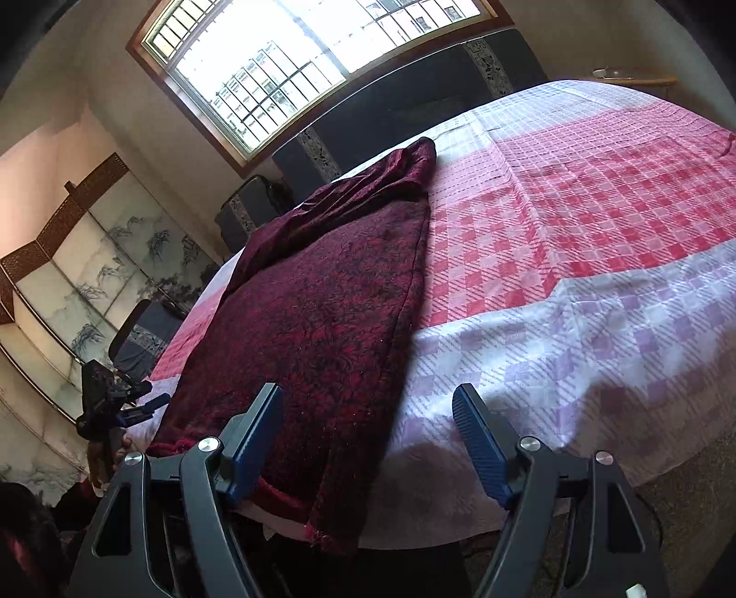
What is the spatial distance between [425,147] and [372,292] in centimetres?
29.4

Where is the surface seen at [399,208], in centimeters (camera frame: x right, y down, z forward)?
(3.4, -11.0, 28.4)

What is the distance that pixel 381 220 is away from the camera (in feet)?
0.935

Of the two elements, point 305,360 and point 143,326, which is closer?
point 305,360

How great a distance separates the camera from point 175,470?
0.201 feet

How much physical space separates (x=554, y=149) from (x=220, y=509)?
0.369 metres

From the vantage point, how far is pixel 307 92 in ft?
4.769

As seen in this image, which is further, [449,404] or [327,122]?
[327,122]

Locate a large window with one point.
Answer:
[299, 60]

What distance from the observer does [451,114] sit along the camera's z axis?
3.252ft

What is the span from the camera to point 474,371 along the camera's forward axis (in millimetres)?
131

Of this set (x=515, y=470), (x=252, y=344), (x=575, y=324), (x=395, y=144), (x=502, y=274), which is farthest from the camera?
(x=395, y=144)

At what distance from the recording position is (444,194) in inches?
11.26

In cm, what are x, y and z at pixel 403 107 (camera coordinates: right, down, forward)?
(17.4, -97.5, 108.7)

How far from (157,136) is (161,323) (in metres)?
1.521

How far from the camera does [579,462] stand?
0.060m

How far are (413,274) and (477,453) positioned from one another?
14.6cm

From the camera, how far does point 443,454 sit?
4.45 inches
